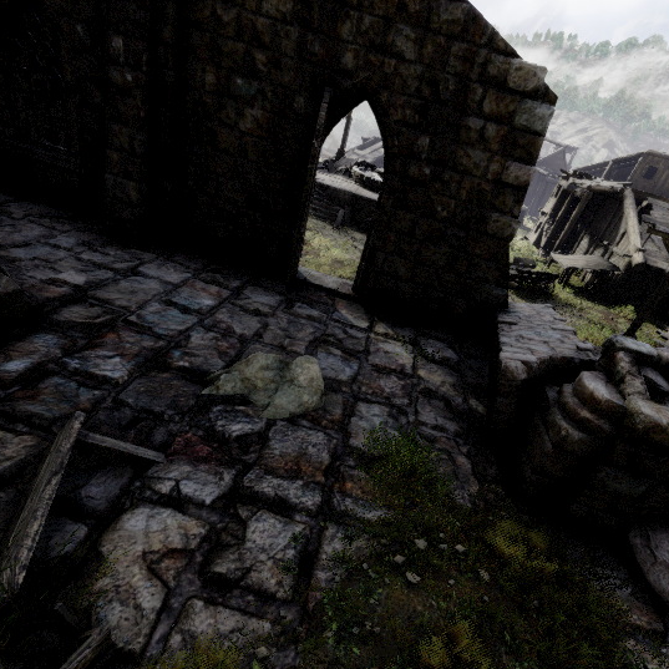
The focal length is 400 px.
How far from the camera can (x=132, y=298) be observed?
274 inches

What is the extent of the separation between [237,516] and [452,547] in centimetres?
229

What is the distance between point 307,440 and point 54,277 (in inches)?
208

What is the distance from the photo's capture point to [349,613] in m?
3.29

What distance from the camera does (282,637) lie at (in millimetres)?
3084

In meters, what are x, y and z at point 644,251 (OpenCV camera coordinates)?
(16.63, -4.39, 21.08)

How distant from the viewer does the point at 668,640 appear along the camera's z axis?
3.75 metres

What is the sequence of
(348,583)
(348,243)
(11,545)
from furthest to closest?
(348,243)
(348,583)
(11,545)

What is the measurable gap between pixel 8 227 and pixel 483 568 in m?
10.1

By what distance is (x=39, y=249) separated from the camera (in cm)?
765

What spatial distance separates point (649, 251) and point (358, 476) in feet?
80.6

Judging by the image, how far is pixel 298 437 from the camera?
5028 mm

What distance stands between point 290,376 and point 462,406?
2815 millimetres

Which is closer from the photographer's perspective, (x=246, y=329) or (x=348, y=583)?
(x=348, y=583)

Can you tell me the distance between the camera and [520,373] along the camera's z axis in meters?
5.14

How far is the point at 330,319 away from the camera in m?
8.20

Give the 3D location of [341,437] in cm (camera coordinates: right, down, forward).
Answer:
(11, 139, 521)

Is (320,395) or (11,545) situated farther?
(320,395)

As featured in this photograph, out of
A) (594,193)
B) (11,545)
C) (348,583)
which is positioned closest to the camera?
(11,545)

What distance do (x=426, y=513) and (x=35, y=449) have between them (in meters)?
4.13

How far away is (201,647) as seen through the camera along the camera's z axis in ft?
9.27

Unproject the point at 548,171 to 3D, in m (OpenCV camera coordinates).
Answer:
(24.48, -18.40, 45.81)

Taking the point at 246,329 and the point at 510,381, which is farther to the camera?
the point at 246,329
